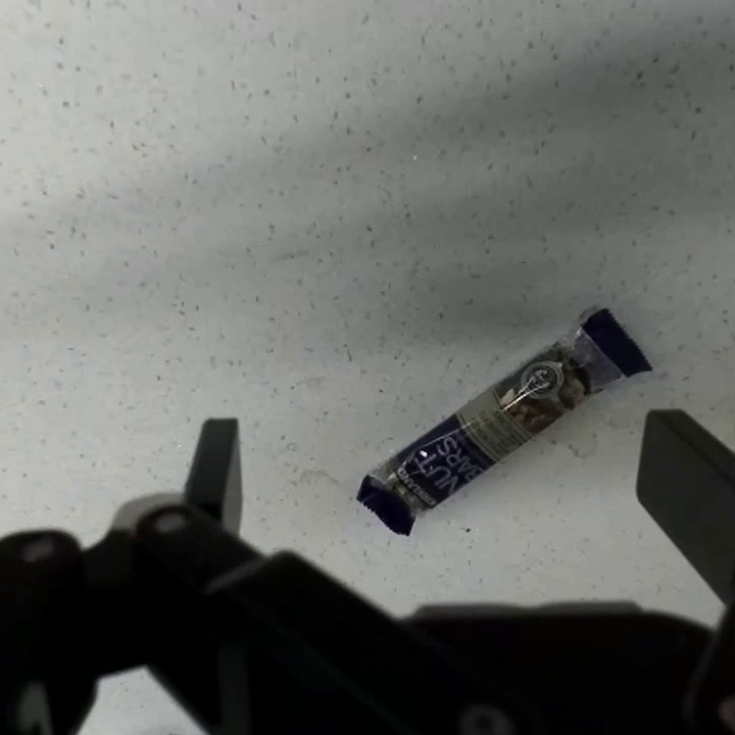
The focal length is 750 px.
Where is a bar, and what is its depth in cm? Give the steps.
Location: (494, 428)
Endpoints: (372, 511), (628, 335)
Span in pixels = sqrt((628 - 372)^2 + (511 - 335)^2) = 311 px
True span ≈ 15.8 cm
Distance from the camera = focal length * true span / span in pixels = 750 * 15.8 / 311 = 38.1 cm
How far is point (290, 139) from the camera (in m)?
0.33
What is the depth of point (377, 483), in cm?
40.2
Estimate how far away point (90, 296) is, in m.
0.36
